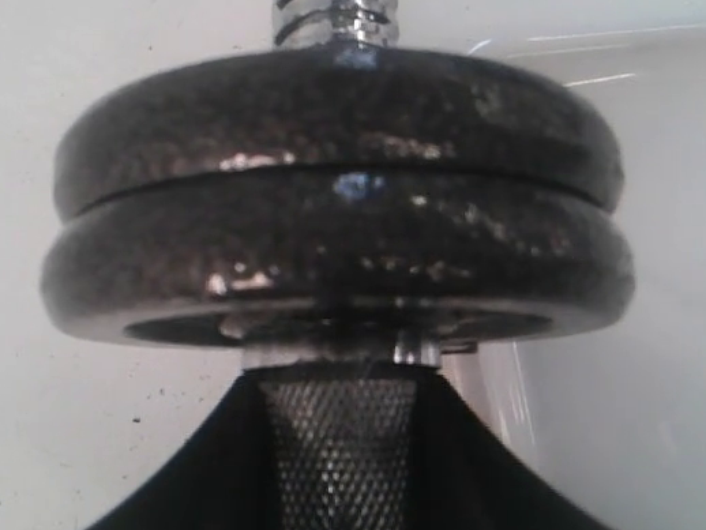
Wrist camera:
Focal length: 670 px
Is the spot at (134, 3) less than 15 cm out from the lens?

No

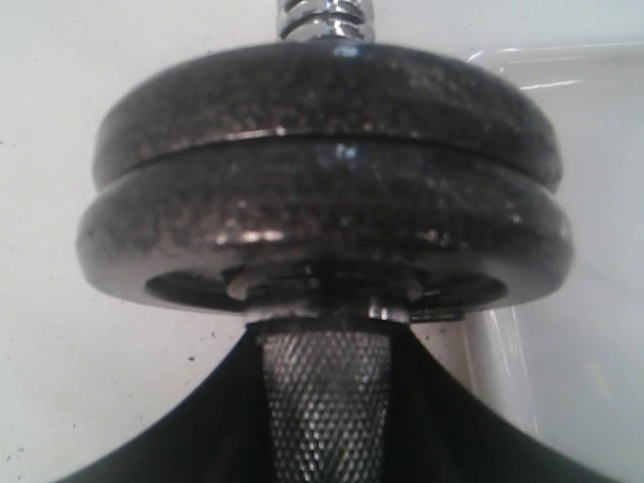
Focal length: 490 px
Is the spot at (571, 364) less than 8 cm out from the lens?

No

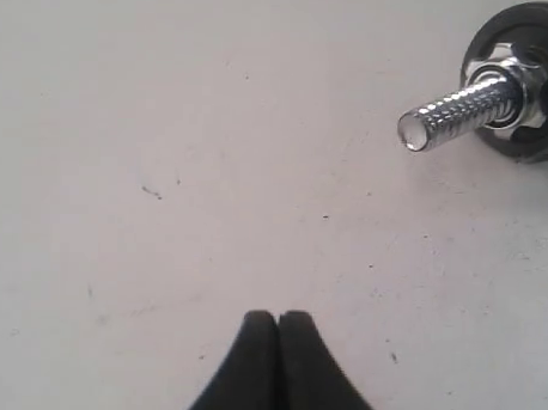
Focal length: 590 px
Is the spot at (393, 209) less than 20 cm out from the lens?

No

